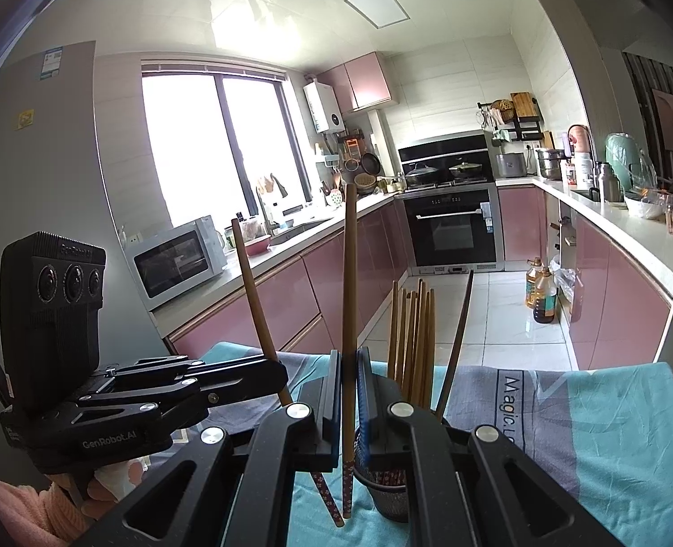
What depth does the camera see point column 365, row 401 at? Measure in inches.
It's 3.2 inches away.
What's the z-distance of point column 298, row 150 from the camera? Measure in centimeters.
I'd say 228.4 centimeters.
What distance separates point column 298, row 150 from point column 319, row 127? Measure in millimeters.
~301 millimeters
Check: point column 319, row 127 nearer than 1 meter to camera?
no
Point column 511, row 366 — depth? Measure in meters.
Around 1.118 meters.
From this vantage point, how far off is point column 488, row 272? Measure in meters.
Somewhere near 2.106 meters.
